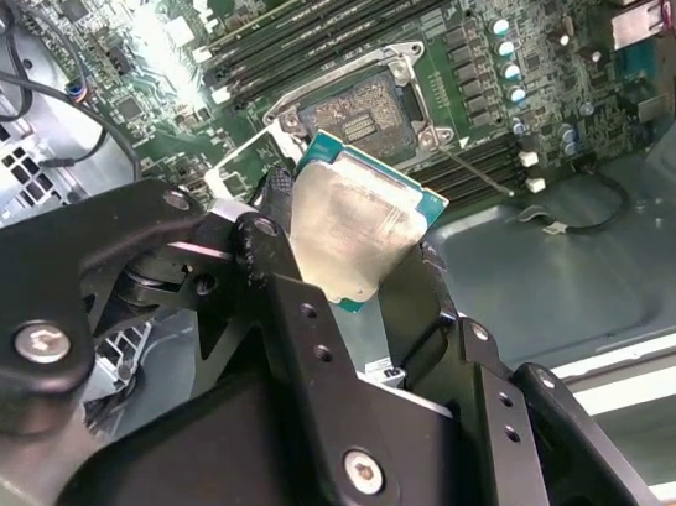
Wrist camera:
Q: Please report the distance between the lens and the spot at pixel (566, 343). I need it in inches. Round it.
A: 9 in
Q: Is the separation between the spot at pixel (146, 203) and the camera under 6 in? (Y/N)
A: Y
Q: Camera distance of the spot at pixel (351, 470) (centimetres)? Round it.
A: 6 cm
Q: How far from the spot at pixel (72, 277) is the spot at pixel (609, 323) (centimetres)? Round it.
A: 23 cm
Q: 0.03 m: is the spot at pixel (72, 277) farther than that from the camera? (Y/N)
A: Y
